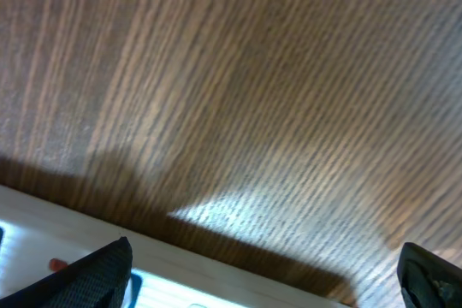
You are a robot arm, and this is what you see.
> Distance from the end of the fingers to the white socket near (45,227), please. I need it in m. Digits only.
0.083
